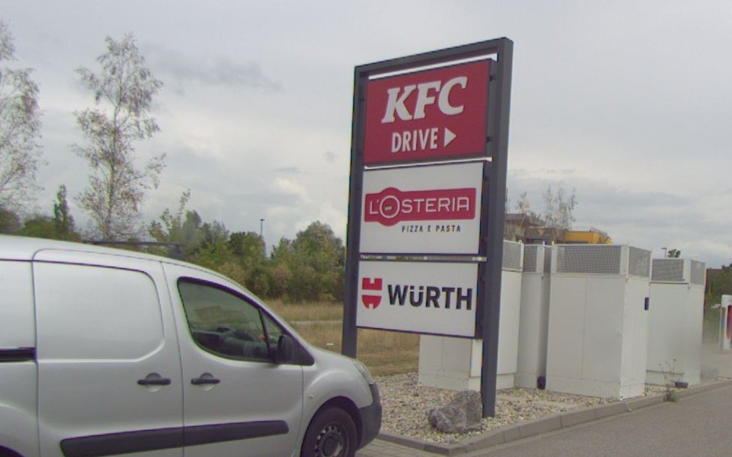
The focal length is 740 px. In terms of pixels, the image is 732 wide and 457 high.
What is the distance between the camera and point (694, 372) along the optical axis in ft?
45.7

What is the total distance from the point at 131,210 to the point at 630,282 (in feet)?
64.2

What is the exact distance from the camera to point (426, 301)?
9.13m

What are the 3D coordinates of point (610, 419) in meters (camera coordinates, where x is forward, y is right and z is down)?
(8.80, 3.06, 2.29)

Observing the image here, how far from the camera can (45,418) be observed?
425 centimetres

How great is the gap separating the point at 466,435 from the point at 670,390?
238 inches

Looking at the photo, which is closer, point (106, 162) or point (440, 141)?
point (440, 141)

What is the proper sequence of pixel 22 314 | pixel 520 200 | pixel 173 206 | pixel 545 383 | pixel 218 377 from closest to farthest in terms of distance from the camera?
pixel 22 314 → pixel 218 377 → pixel 545 383 → pixel 173 206 → pixel 520 200

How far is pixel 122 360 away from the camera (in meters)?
4.63

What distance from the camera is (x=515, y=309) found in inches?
461

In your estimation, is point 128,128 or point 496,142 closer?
point 496,142

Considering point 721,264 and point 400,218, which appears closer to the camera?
point 400,218

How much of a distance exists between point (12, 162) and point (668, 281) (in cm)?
2226

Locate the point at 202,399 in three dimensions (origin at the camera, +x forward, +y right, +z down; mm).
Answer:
(5079, -1102, 1122)

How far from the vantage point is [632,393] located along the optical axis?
1061 centimetres

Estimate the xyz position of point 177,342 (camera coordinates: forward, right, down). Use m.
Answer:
(4.97, -1.23, 0.73)

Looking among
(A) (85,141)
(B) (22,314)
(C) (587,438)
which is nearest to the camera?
(B) (22,314)

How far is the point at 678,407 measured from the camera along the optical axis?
9.80 meters

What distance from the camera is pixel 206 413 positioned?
5067mm

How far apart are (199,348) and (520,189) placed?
172ft

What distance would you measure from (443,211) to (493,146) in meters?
0.99

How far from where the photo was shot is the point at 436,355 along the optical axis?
1094 cm

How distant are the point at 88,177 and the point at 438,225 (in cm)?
1982
